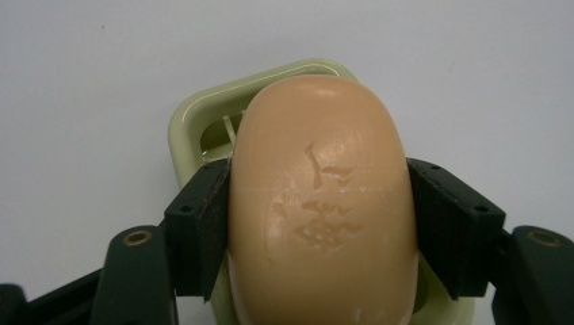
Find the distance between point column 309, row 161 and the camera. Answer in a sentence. I'd estimate 7.9 centimeters.
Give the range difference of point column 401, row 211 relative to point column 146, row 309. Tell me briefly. By about 3.2 centimeters.
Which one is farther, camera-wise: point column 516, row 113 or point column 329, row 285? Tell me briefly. point column 516, row 113
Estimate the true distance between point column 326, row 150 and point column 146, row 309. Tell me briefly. Approximately 5.4 centimeters.
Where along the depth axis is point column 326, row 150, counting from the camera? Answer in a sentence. The camera is 8.0 centimeters from point column 326, row 150.
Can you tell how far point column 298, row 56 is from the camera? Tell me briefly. 17.4 centimeters or so.
